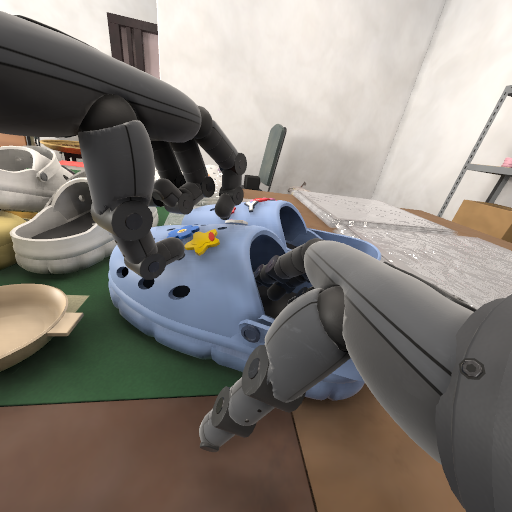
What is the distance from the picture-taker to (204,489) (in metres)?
0.13

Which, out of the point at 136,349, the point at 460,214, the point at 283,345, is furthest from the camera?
the point at 460,214

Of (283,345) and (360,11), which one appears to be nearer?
(283,345)

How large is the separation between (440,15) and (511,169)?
229.6 centimetres

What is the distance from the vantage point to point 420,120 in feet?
8.28

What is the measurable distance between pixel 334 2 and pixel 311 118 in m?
0.99

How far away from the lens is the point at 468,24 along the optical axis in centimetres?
208.2

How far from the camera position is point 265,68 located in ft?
7.78

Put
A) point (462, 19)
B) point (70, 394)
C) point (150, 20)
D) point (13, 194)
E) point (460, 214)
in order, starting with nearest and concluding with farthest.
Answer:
point (70, 394) < point (13, 194) < point (460, 214) < point (462, 19) < point (150, 20)

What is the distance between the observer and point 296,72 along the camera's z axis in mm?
2425

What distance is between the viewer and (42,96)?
78 millimetres

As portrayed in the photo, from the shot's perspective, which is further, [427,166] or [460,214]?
[427,166]

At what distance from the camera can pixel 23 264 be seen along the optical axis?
258 millimetres

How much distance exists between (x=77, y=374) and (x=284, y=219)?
12.44 inches

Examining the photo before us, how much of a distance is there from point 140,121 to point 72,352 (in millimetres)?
198

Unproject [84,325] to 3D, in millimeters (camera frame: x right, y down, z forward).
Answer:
(-168, 68, 215)

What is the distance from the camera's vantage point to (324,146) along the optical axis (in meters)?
2.82

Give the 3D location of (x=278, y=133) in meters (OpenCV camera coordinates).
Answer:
(0.235, -1.278, 2.293)

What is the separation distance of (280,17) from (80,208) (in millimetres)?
2995

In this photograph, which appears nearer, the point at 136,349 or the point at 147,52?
the point at 136,349

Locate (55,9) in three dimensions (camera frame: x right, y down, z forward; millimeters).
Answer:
(-2765, -3399, 3031)

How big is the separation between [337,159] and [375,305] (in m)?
3.30

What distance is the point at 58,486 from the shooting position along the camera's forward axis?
0.12 m
